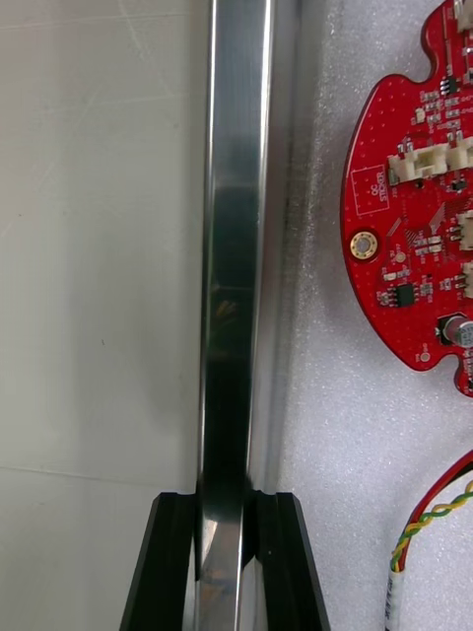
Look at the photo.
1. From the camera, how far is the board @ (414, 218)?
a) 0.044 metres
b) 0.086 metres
b
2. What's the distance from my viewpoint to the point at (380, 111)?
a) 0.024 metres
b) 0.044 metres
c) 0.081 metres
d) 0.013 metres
c
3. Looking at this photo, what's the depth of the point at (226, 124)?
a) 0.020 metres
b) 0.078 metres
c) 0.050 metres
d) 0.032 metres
b
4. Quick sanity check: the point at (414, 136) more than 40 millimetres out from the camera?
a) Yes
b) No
a
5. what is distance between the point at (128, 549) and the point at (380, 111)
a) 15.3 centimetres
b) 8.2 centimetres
a
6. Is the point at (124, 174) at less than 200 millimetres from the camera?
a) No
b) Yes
b
